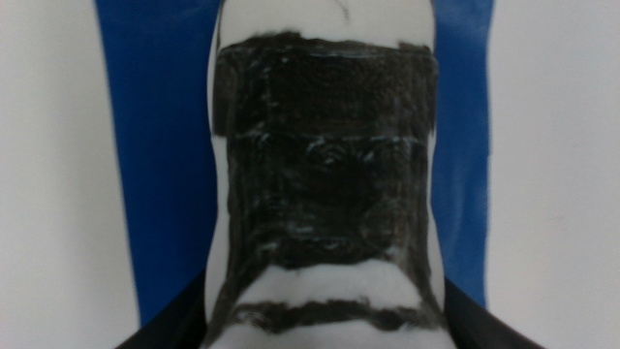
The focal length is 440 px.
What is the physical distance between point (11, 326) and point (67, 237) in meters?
0.040

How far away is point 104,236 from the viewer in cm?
15.2

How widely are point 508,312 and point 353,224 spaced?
0.391ft

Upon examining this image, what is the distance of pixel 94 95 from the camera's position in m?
0.145

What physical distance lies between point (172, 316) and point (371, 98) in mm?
59

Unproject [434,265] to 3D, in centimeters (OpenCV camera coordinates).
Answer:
(4.6, 3.4, 16.3)

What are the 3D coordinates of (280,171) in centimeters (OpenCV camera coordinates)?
(-0.6, 0.0, 8.1)

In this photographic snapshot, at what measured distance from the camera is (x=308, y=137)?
0.083m

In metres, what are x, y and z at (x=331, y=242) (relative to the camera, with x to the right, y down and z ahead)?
(0.004, 0.012, 0.076)

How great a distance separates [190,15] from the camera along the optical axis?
0.141m

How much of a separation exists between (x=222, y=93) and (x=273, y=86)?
25mm

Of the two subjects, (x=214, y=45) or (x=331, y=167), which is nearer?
(x=331, y=167)

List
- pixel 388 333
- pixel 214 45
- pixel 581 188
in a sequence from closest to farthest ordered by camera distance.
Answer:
pixel 388 333 < pixel 214 45 < pixel 581 188

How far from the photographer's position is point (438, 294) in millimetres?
94

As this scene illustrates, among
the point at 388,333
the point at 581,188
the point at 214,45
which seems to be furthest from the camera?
the point at 581,188

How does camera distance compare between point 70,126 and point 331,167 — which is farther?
point 70,126

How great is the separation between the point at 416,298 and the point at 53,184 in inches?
5.04

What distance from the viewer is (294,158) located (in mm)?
82

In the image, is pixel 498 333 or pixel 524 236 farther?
pixel 524 236

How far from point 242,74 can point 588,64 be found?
0.411 feet

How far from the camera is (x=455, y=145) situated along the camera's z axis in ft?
0.513

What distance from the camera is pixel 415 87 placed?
0.483ft

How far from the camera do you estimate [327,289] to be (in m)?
0.073
